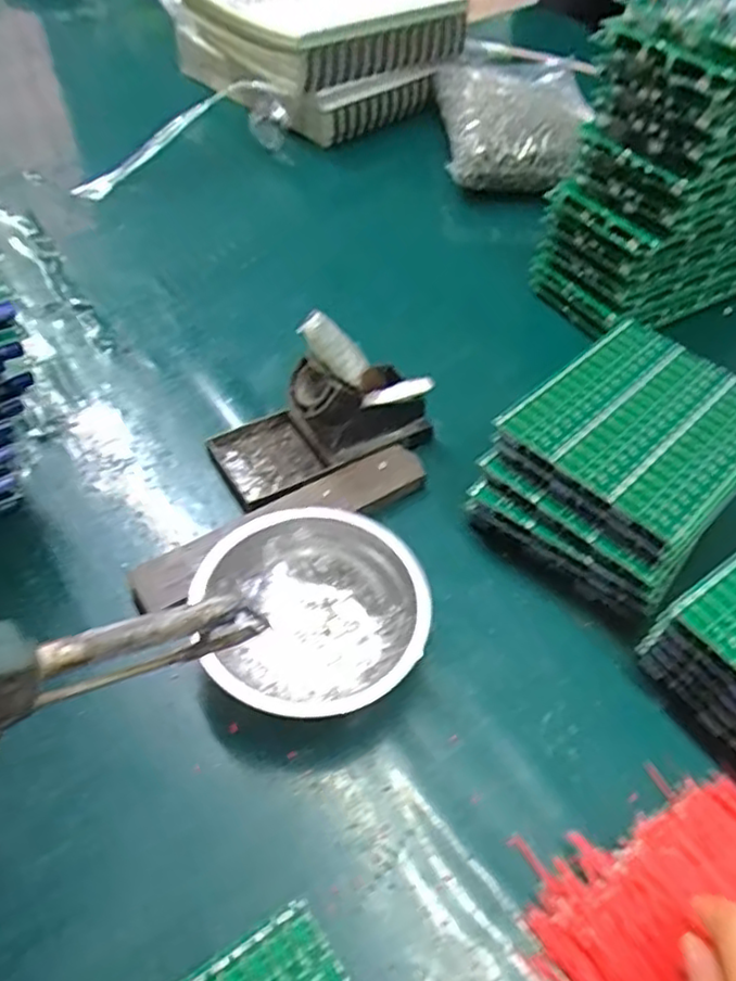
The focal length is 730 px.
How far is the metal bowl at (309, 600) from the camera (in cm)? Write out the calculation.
Edge pixels: (188, 603), (432, 603)
Actual span: about 13.8 cm
Apparent span = 432 - 188 = 244 px
Distance = focal length * actual span / apparent span = 730 * 13.8 / 244 = 41.3 cm
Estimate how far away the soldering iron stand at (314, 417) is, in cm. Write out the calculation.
Edge pixels: (364, 353), (241, 508)
Actual span: about 13.5 cm
Apparent span = sqrt((364 - 241)^2 + (508 - 353)^2) = 198 px
Distance = focal length * actual span / apparent span = 730 * 13.5 / 198 = 49.8 cm
